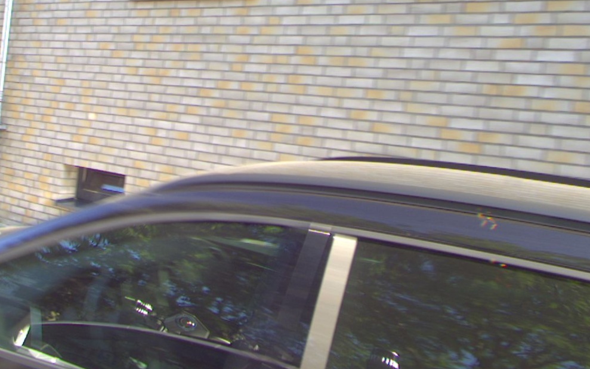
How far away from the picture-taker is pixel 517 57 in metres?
4.33

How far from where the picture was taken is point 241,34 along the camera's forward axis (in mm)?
5159

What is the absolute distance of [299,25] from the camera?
493cm

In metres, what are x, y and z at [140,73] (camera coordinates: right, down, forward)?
(-1.53, -1.05, 5.64)

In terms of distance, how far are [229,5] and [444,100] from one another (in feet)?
6.63

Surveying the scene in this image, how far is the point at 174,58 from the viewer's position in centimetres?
545

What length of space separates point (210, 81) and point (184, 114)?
39cm

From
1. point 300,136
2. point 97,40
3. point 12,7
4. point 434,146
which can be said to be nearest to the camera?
point 434,146

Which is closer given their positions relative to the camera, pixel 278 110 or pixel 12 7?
pixel 278 110

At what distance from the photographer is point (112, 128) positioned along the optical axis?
576 centimetres

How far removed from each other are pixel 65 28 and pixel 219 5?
1.93m

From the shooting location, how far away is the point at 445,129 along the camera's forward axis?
14.9 feet

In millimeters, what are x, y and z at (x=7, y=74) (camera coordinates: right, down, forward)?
(-3344, -1232, 6383)

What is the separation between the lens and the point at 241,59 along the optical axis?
516cm

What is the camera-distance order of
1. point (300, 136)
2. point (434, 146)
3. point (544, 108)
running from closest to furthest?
1. point (544, 108)
2. point (434, 146)
3. point (300, 136)

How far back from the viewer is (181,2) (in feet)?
17.8

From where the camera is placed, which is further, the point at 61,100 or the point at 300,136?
the point at 61,100

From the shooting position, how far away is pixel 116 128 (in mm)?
5741

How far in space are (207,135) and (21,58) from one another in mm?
2730

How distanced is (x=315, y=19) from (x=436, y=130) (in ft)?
4.30

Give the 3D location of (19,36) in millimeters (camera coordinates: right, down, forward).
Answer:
(-3169, -1647, 6330)

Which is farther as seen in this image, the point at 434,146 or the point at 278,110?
the point at 278,110

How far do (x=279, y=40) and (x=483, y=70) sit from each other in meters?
1.61
